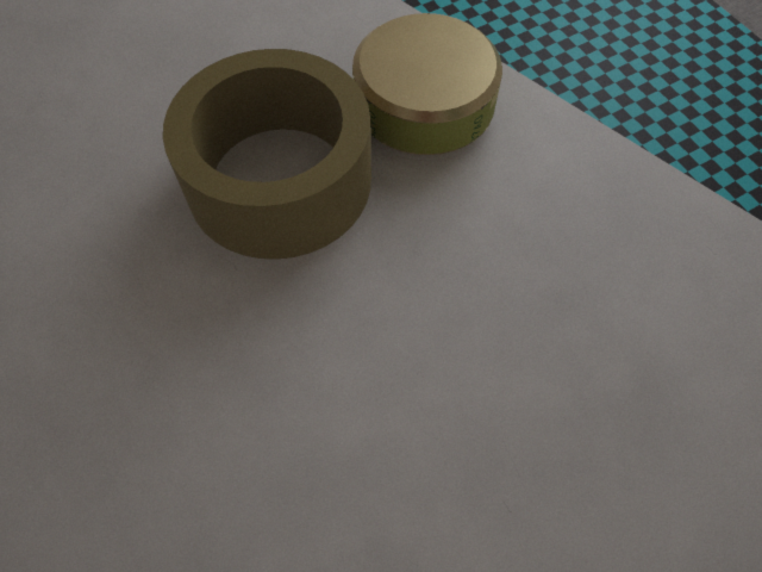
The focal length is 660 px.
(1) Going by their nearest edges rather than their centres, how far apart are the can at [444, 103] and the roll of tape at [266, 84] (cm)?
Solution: 0.7 centimeters.
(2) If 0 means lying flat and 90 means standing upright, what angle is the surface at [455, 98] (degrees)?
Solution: 0 degrees.
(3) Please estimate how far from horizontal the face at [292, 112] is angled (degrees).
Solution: 90 degrees.
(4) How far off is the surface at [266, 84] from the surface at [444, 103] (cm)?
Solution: 9.8 centimeters.
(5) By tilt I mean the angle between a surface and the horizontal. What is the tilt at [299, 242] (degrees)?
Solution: 90 degrees.
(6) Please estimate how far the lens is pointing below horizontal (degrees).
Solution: 61 degrees.
